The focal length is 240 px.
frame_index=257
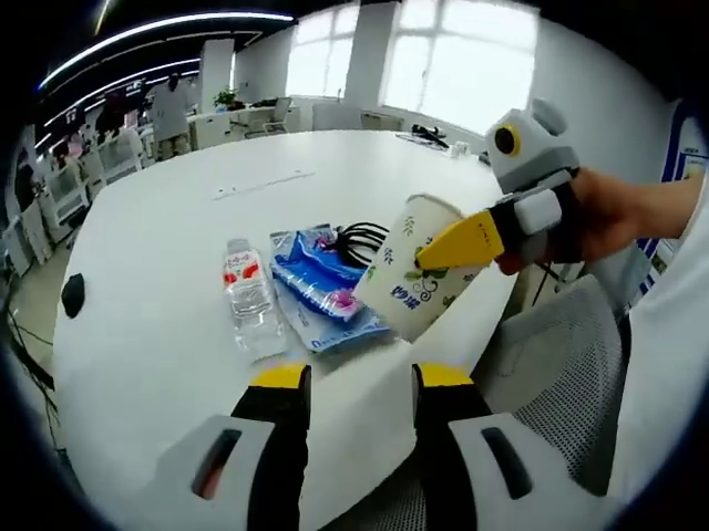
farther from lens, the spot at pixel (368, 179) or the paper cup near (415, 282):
The spot at pixel (368, 179).
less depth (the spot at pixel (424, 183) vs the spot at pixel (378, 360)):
The spot at pixel (378, 360).
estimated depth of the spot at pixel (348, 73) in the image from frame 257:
259 cm.
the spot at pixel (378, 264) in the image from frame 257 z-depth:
14 cm.
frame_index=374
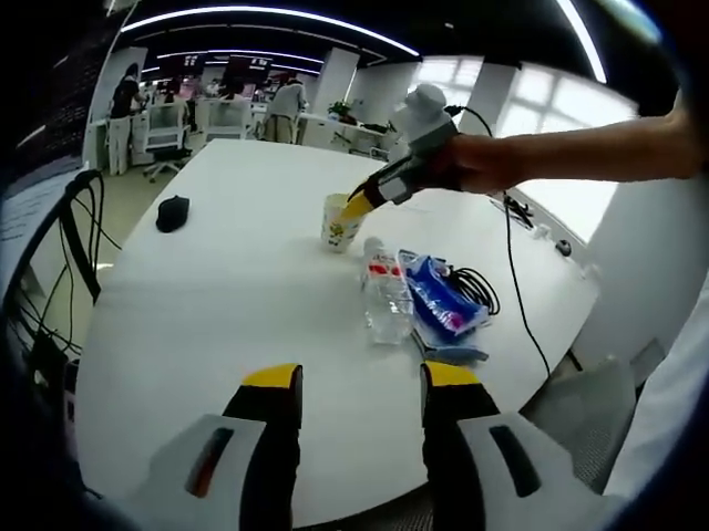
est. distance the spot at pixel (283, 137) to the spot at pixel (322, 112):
303 cm.
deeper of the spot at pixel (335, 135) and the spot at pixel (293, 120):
The spot at pixel (335, 135).
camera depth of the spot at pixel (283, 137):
246 cm.
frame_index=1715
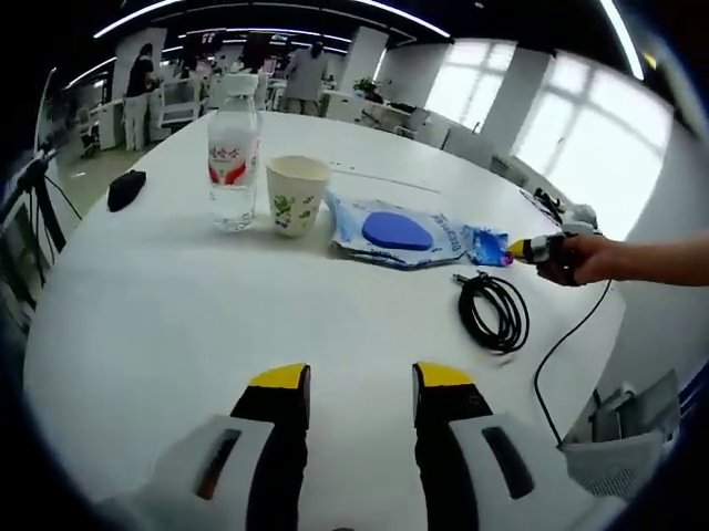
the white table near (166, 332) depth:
14 cm.
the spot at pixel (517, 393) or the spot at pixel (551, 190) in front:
The spot at pixel (517, 393).
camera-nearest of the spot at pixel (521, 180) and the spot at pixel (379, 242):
The spot at pixel (379, 242).
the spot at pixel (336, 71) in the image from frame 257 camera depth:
275 cm.
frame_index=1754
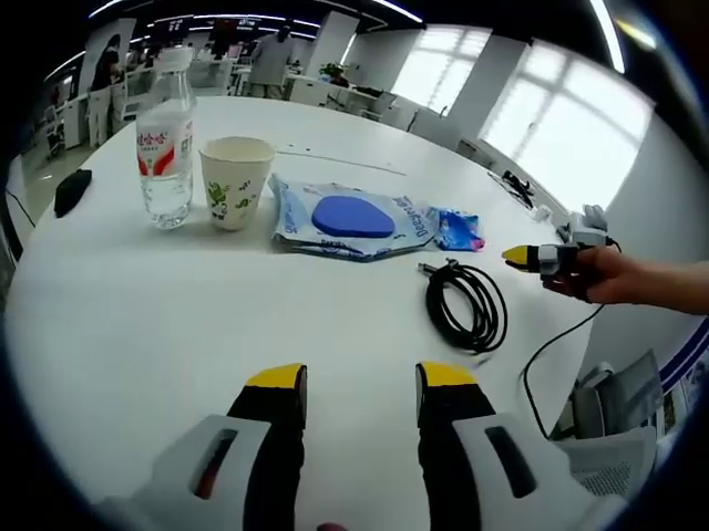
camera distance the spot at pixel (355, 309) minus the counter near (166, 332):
8 cm.
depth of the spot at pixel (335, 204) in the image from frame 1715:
30 cm.
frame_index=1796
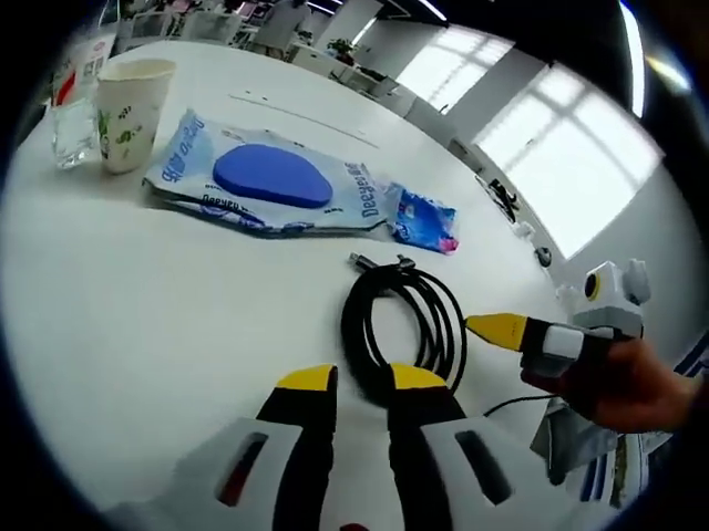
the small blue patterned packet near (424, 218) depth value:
30 cm.
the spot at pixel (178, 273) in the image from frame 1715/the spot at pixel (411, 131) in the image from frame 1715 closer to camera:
The spot at pixel (178, 273) in the image from frame 1715.
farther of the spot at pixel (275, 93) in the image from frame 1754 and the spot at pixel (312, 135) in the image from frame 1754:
The spot at pixel (275, 93) in the image from frame 1754.
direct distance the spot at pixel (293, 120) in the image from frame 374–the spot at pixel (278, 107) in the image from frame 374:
25 cm.
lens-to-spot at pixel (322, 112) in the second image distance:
469 cm.
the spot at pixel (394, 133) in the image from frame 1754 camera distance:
87 cm.
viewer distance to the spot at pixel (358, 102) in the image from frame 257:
272 cm.
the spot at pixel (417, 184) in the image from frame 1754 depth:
49 cm.
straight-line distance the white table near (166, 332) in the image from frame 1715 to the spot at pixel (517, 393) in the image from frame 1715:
36 cm.
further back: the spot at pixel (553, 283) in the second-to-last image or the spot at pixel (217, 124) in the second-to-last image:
The spot at pixel (217, 124) in the second-to-last image.
